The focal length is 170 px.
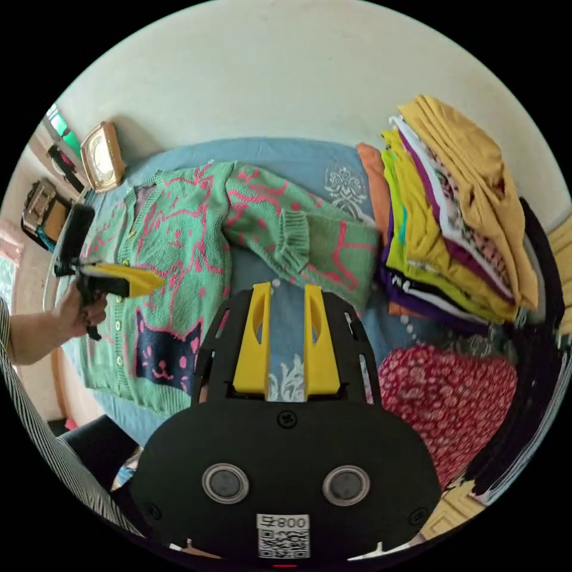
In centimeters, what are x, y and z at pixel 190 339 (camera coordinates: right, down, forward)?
(-17.0, 8.8, 25.7)

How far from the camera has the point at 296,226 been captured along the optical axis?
279 millimetres

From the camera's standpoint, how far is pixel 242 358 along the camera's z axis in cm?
6.9

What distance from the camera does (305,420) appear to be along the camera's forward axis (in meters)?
0.044

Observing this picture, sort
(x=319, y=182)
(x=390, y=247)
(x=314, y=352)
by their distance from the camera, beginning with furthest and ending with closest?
1. (x=319, y=182)
2. (x=390, y=247)
3. (x=314, y=352)

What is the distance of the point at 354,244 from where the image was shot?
11.21 inches

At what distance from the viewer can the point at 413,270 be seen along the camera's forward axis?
219 mm

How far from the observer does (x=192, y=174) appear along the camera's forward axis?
1.116 feet

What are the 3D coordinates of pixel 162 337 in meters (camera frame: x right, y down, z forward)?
(-0.226, 0.086, 0.246)

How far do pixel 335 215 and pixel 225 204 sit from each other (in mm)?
229

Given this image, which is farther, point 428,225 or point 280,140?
point 280,140

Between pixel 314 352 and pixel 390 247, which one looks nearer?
pixel 314 352

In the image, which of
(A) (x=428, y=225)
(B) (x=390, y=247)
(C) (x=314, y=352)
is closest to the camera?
(C) (x=314, y=352)

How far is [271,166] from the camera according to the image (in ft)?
1.190

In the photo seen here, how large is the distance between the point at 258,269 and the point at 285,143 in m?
0.408

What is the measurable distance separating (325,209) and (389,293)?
20.7 cm

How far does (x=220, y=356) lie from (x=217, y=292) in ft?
0.717

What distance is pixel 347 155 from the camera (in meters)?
0.371

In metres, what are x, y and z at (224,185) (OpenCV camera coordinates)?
(-0.142, -0.235, 0.316)

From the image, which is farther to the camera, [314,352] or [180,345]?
[180,345]

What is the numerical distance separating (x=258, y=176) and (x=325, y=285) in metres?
0.298

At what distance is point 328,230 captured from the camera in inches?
11.48

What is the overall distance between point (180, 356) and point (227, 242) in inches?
9.25
